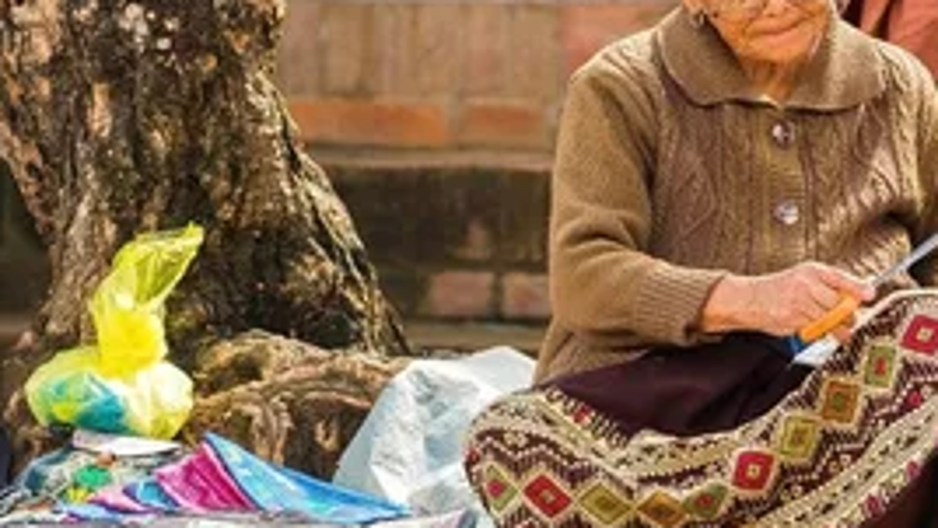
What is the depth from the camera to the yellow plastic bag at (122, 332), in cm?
1442.2
